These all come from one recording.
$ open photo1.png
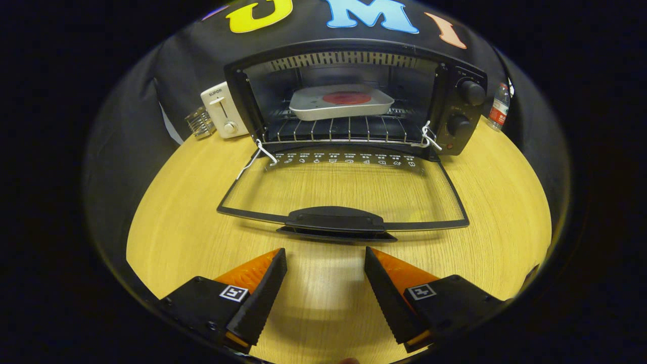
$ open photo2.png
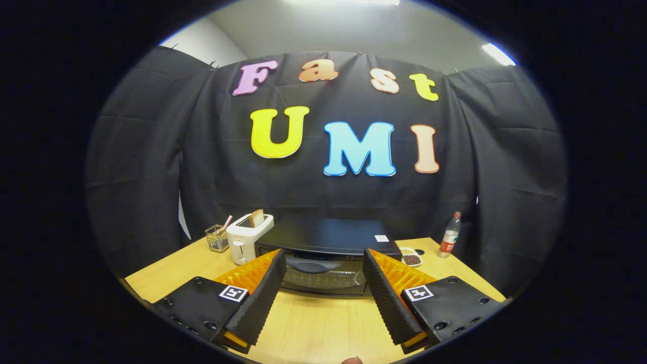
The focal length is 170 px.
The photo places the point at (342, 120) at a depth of 80.1 centimeters.
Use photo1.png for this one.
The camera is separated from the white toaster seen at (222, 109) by 24.7 centimeters.
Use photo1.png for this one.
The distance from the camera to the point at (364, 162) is 21.4 centimeters.
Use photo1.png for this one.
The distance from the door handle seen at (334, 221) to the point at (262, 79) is 24.3 centimeters.
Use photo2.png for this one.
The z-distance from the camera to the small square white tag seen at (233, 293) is 5.9 centimeters.
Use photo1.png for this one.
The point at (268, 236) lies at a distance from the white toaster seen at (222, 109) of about 29.3 centimeters.
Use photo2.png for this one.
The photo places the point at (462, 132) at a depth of 69.6 centimeters.
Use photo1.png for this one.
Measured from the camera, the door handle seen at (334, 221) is 12.5 centimeters away.
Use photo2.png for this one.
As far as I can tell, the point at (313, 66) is 79.9 centimeters from the camera.
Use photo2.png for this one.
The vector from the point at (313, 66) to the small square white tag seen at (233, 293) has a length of 122.9 centimeters.
